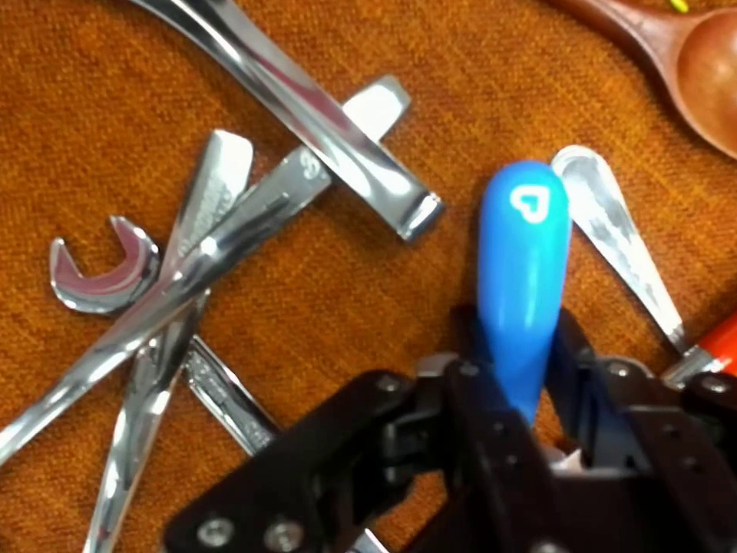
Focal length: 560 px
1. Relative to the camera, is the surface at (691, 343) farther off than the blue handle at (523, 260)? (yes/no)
yes
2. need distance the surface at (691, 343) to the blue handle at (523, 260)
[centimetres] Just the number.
8.0
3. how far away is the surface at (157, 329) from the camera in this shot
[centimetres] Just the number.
15.8
